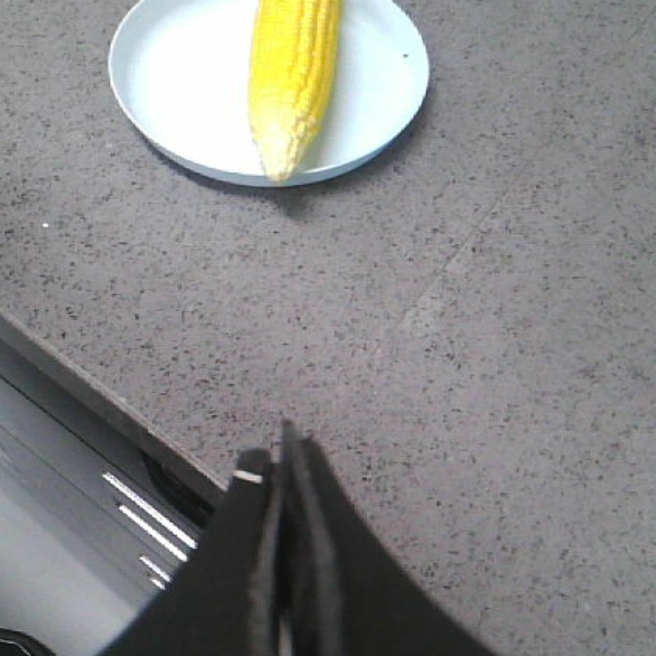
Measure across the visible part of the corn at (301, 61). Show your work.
Real span ≈ 4.5 cm
Opposite edges: (250, 57), (334, 65)
Span in the image = √((334 - 250)² + (65 - 57)²) = 84 px
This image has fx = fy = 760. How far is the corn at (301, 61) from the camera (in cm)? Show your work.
Depth = focal length × real span / span in the image = 760 × 4.5 / 84 = 40.7 cm
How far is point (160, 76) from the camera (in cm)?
45.5
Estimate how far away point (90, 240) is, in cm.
39.2
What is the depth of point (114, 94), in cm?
45.2
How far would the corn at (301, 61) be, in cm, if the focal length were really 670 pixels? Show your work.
Depth = focal length × real span / span in the image = 670 × 4.5 / 84 = 35.9 cm
